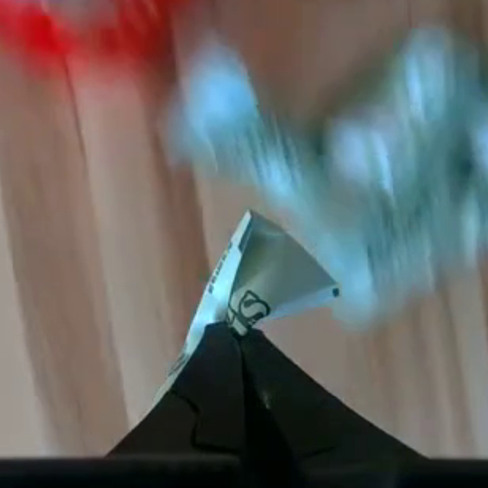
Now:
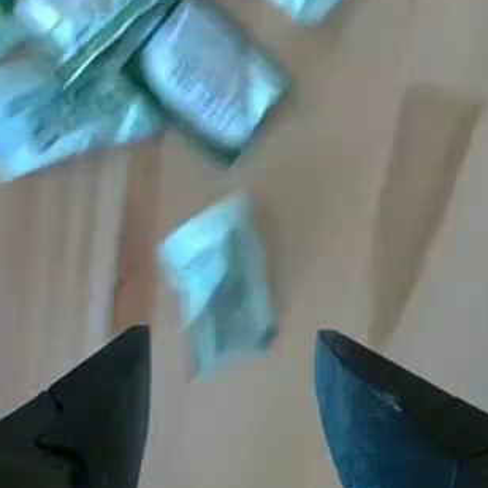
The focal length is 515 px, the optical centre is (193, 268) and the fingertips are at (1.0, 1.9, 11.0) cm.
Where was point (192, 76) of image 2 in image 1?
out of view
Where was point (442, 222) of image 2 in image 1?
out of view
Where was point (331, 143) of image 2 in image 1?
out of view
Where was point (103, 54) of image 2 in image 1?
[427, 176]
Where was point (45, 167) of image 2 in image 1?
[391, 312]
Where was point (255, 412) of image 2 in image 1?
out of view
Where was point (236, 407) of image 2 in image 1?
out of view
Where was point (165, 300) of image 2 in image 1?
out of view
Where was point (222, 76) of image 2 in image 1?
out of view
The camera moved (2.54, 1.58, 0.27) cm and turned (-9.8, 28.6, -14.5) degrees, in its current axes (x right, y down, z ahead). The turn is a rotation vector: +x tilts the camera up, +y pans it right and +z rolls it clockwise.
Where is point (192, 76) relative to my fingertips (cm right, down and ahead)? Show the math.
In image 1: out of view, so can't triangulate
Depth ≈ 16.8 cm
Right of the camera = (x - centre x) * depth / focal length = (192 - 193) * 16.8 / 515 = 0.0 cm
Down from the camera = (y - centre y) * depth / focal length = (76 - 268) * 16.8 / 515 = -6.3 cm
From the fingertips = (right, down, depth) - fingertips = (0.0, -6.3, 16.8) - (1.0, 1.9, 11.0) = (-1.0, -8.2, 5.8) cm
Between the fingers? no
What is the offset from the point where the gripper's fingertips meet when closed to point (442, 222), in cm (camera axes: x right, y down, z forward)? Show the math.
In image 1: out of view, so can't triangulate
Depth ≈ 19.5 cm
Right of the camera = (x - centre x) * depth / focal length = (442 - 193) * 19.5 / 515 = 9.4 cm
Down from the camera = (y - centre y) * depth / focal length = (222 - 268) * 19.5 / 515 = -1.7 cm
From the fingertips = (right, down, depth) - fingertips = (9.4, -1.7, 19.5) - (1.0, 1.9, 11.0) = (8.4, -3.6, 8.5) cm
Between the fingers? no
